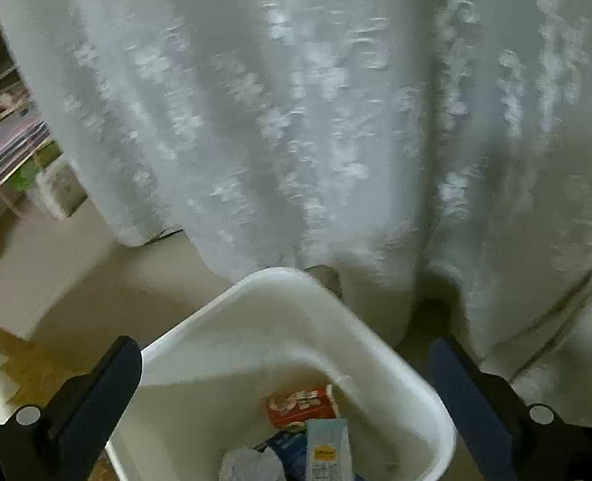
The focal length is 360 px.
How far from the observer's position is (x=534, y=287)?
19.6cm

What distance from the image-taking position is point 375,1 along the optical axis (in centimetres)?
15.4

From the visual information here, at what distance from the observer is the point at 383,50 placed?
173 millimetres

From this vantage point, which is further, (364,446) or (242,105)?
(364,446)

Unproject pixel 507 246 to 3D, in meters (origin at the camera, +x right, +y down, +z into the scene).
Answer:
(0.159, 0.005, 0.239)

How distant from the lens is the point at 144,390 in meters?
0.290

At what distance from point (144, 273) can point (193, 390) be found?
428 mm

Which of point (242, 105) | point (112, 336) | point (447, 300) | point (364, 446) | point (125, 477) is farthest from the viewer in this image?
point (112, 336)

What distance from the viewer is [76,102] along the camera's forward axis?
0.468m

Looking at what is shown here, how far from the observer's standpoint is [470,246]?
1.224 feet

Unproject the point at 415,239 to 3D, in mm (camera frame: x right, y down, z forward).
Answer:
(104, -1, 305)

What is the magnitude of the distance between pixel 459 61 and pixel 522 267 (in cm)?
16.3

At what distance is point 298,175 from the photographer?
44.8 cm

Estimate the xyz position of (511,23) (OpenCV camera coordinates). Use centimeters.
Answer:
(15.8, -15.7, 19.3)

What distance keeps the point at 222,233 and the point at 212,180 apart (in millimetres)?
97

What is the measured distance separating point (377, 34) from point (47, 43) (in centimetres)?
50.3

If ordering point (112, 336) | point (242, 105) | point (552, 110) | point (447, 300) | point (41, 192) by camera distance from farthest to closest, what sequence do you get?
point (41, 192) > point (112, 336) > point (447, 300) > point (242, 105) > point (552, 110)

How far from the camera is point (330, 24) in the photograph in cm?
17.3

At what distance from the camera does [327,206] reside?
1.068ft

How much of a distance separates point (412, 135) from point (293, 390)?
0.345 meters

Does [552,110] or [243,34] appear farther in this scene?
[243,34]

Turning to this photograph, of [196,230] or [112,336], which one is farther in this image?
[112,336]

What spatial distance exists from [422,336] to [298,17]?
44.3 centimetres
